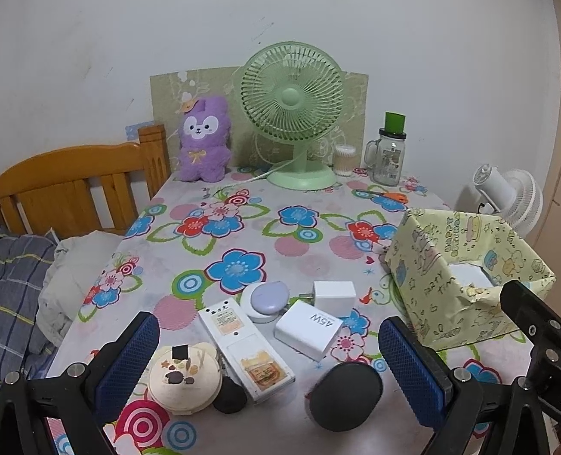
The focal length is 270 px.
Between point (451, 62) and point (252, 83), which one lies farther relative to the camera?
point (451, 62)

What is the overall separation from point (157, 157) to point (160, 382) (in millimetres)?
606

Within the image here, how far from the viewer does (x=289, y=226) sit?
459 mm

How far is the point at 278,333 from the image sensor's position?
0.832 feet

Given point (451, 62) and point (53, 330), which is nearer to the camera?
point (53, 330)

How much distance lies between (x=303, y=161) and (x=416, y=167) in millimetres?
419

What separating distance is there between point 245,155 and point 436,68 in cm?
66.0

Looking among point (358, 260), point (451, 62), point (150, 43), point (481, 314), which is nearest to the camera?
point (481, 314)

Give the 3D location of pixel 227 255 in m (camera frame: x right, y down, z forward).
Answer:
(-0.078, 0.041, 0.385)

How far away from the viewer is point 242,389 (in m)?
0.21

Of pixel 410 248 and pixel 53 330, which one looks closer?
pixel 410 248

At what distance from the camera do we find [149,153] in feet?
2.09

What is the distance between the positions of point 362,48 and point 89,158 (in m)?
0.84

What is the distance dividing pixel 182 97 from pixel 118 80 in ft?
0.68

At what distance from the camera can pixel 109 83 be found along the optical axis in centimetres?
55.6

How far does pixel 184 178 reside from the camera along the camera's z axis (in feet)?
2.08

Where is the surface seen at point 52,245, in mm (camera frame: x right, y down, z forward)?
(-769, 51, 647)

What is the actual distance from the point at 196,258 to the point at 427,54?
32.73 inches

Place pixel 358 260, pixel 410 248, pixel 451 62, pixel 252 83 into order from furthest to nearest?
pixel 451 62 → pixel 252 83 → pixel 358 260 → pixel 410 248

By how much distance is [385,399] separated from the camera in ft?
0.64

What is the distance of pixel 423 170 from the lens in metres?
0.78

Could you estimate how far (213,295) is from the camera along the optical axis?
31.3 centimetres

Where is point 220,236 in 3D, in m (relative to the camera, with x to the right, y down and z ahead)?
(-0.097, 0.015, 0.425)
